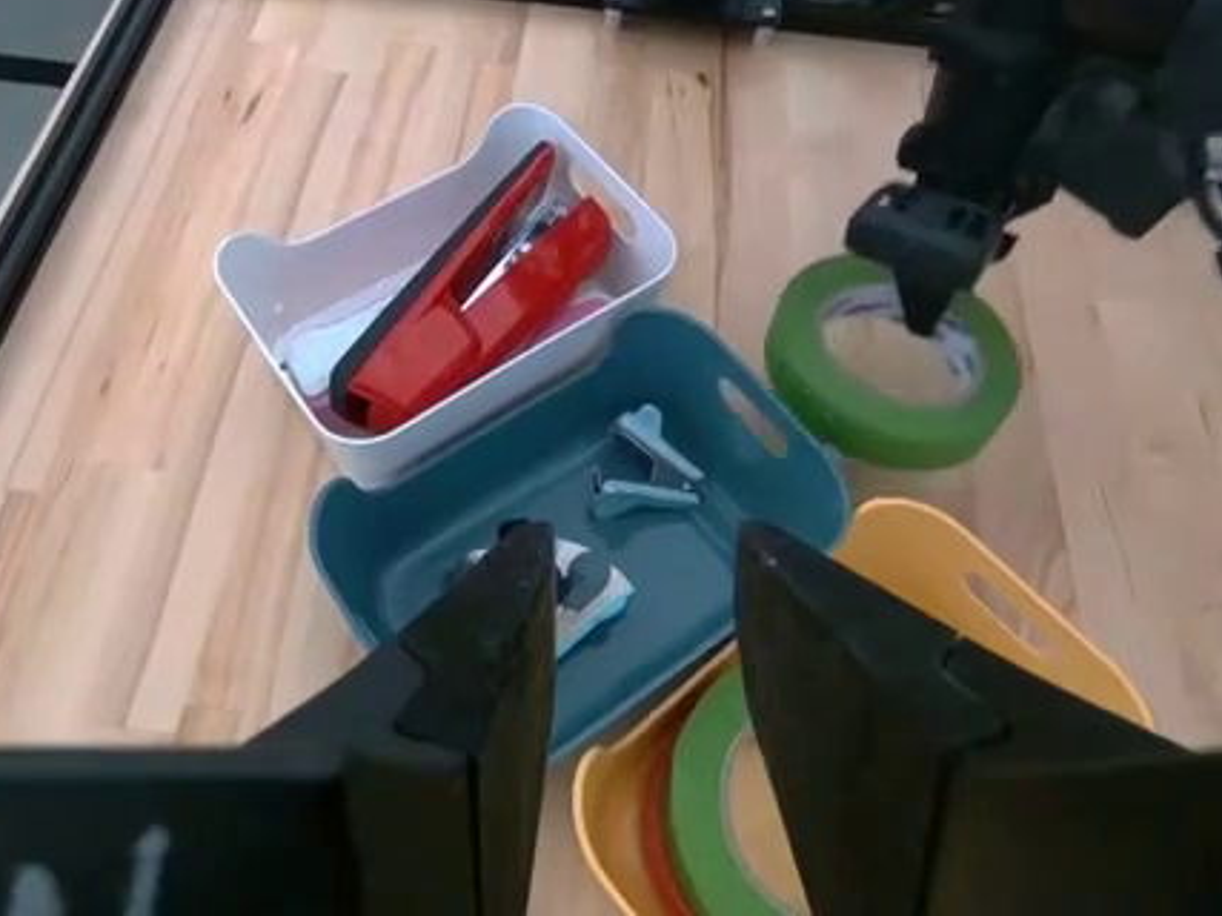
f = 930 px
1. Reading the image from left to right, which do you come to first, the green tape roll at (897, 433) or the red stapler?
The red stapler.
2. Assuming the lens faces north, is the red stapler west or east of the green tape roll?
West.
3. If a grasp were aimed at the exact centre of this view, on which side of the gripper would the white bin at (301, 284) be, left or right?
Left.
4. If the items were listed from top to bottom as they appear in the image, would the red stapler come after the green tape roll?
No.
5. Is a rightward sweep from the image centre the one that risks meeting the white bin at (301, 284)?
No.
